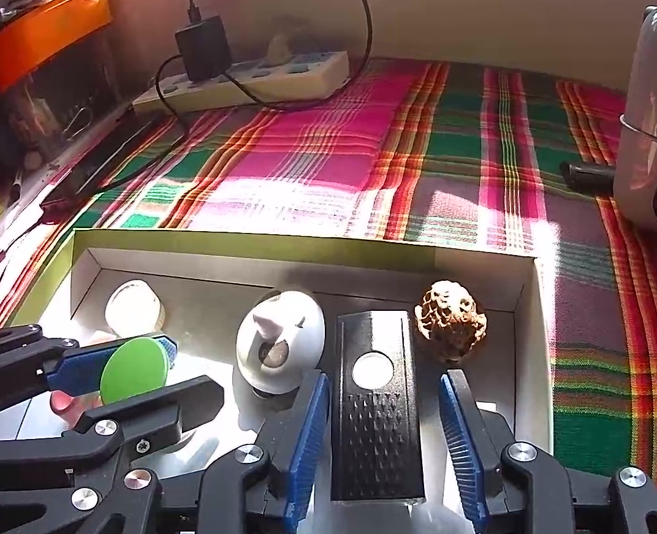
The spot at pixel column 182, row 442 or the spot at pixel column 366, row 150, farther from camera? spot at pixel column 366, row 150
Would the spot at pixel column 540, row 11 be more than 16 centimeters from the camera in this shot? Reply YES or NO. YES.
Could you tell me how far apart the spot at pixel column 366, row 150 and the spot at pixel column 182, row 442 really are? Measure in centimetres. Leave out the unit. 20.7
For this image, is the spot at pixel column 219, row 162 less than 40 centimeters away from the camera? Reply YES or NO. YES.
Distance from the spot at pixel column 396, row 189 to the spot at pixel column 68, row 206? Measure in centimetres. Leave out the unit. 28.6
Depth to the spot at pixel column 68, row 206, please. Measure in centimetres. Leave out the unit. 28.1
Which is nearer in depth, the spot at pixel column 396, row 189 or the spot at pixel column 503, row 371? spot at pixel column 503, row 371
